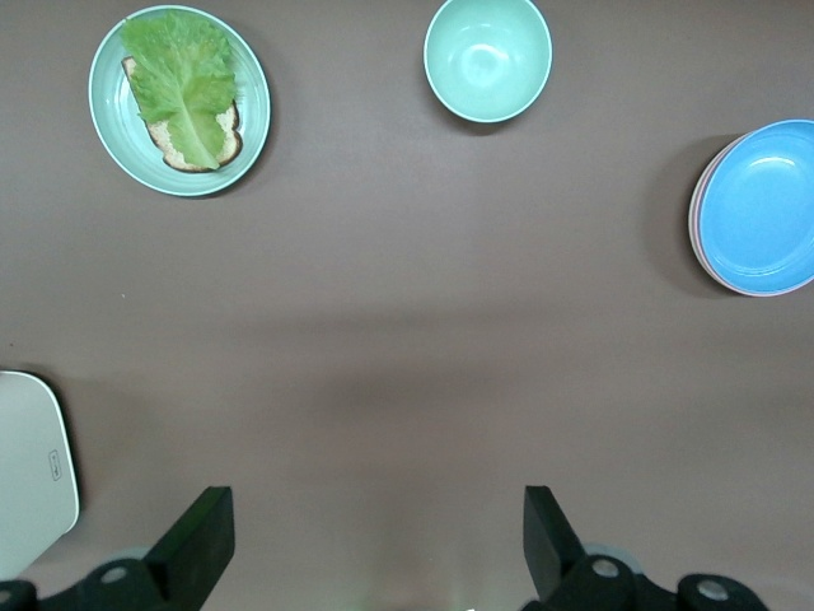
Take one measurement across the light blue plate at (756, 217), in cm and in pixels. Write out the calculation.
Physical size ≈ 19.0 cm
Edge pixels: (756, 131), (756, 295)
Apparent size = 295 − 131 = 164 px
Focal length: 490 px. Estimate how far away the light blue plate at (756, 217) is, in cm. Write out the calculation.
Distance from the camera = focal length × physical size ÷ apparent size = 490 × 19.0 ÷ 164 = 56.8 cm
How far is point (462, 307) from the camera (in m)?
0.617
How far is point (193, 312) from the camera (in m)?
0.615
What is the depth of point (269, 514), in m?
0.671
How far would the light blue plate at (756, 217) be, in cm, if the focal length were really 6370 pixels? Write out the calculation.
Distance from the camera = focal length × physical size ÷ apparent size = 6370 × 19.0 ÷ 164 = 738.0 cm
